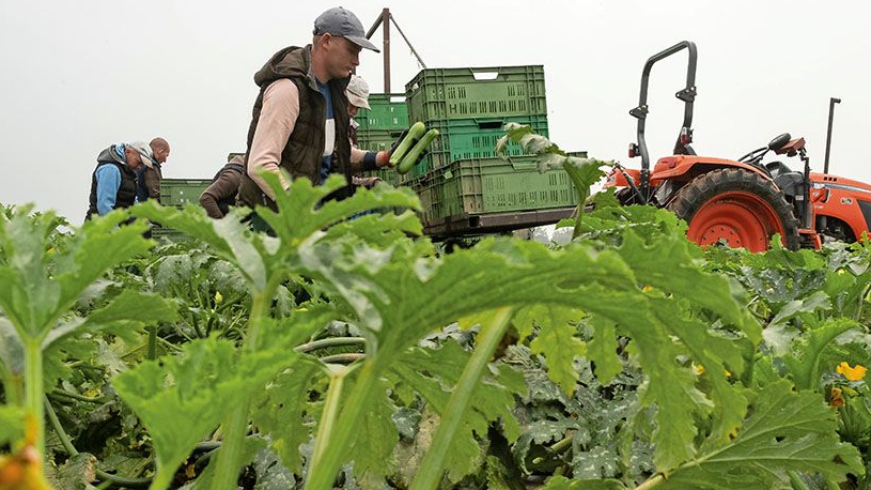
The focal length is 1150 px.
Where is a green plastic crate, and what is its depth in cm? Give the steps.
Position in the image: (492, 188)
Opposite edges: (418, 193), (571, 184)
Apparent size = sqrt((571 - 418)^2 + (193 - 184)^2) = 153 px
True size ≈ 58.1 cm
Depth = focal length * true size / apparent size = 1150 * 58.1 / 153 = 436.7 cm
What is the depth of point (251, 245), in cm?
118.4
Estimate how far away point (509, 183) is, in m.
4.377
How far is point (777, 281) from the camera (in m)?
1.648
